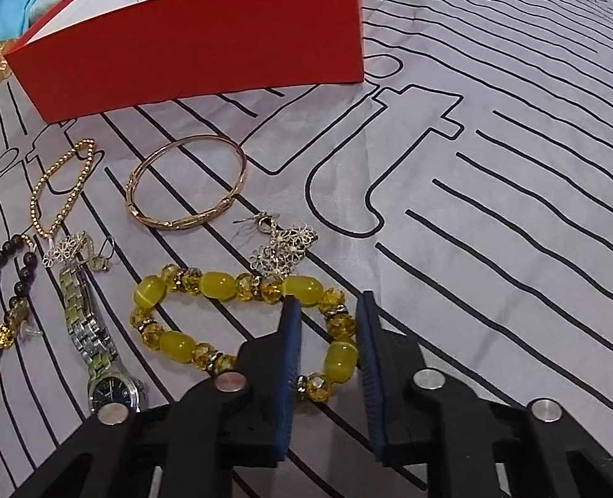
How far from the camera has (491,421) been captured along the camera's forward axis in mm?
65

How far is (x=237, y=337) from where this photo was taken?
13.3 cm

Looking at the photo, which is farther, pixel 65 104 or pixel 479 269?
pixel 65 104

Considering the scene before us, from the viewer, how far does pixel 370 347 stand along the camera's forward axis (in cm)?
9.3

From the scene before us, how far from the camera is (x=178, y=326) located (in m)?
0.138

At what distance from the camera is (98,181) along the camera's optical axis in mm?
183

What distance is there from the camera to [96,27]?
158mm

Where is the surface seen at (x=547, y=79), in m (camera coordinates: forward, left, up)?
(0.170, -0.134, 0.092)

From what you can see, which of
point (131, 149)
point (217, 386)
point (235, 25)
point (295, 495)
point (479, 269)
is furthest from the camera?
point (131, 149)

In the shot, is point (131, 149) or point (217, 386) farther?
point (131, 149)

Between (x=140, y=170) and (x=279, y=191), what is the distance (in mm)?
77

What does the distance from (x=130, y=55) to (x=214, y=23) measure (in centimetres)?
5.5

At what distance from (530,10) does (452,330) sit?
0.250m

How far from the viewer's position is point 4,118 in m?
0.251

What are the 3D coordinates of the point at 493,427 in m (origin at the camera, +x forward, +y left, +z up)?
(0.064, -0.036, -0.036)

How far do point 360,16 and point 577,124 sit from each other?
12.1 cm

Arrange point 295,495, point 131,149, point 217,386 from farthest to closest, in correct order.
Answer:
point 131,149 > point 295,495 > point 217,386

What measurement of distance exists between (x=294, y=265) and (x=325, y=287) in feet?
0.049

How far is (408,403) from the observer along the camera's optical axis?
75 mm

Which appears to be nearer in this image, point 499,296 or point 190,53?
point 499,296

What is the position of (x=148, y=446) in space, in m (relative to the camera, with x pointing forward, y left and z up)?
(0.066, 0.032, -0.040)

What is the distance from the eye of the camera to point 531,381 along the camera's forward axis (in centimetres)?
10.5
